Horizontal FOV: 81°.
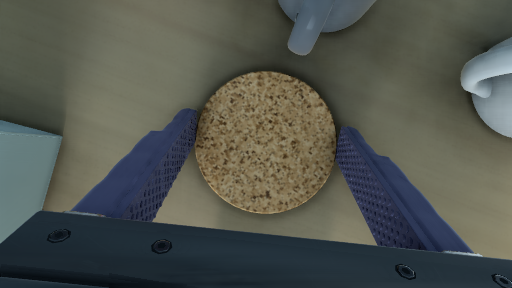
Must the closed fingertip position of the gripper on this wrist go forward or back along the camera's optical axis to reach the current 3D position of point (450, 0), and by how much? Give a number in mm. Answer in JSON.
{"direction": "forward", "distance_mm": 21}

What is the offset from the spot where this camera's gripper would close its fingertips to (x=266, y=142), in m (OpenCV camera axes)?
(-0.001, 0.006, -0.001)

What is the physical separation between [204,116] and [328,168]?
0.307 feet

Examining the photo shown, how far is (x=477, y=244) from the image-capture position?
0.224 meters

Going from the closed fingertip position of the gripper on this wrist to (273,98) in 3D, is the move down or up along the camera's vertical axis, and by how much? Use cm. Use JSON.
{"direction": "up", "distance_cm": 2.5}

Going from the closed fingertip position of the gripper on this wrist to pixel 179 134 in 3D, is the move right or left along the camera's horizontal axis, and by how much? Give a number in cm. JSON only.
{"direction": "left", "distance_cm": 4.9}

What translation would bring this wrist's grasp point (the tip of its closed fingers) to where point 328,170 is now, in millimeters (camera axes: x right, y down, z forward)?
(43, 26, 0)

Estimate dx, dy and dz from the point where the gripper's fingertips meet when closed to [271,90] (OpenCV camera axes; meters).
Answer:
(0.003, -0.030, 0.000)

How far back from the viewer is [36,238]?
0.068 metres

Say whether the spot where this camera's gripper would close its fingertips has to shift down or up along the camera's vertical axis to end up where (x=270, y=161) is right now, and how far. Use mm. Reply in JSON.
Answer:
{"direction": "down", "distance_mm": 19}

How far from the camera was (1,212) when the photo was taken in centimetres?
18.2

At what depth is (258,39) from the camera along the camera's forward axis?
22.5cm

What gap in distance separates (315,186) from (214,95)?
0.311 ft

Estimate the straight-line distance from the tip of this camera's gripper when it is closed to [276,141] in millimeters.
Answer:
8

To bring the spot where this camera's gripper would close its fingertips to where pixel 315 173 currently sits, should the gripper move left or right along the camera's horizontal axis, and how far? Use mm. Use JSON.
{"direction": "right", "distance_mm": 34}

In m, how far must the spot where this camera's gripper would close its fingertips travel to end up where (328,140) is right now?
0.043

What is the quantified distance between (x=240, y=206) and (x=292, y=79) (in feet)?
0.314

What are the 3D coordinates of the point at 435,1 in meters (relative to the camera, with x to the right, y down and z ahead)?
(0.138, -0.109, 0.229)

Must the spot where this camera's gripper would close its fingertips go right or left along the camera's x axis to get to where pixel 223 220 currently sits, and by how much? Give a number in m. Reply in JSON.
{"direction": "left", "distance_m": 0.032}

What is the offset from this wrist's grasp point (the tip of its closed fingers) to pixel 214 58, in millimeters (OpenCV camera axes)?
(-39, -57, 16)
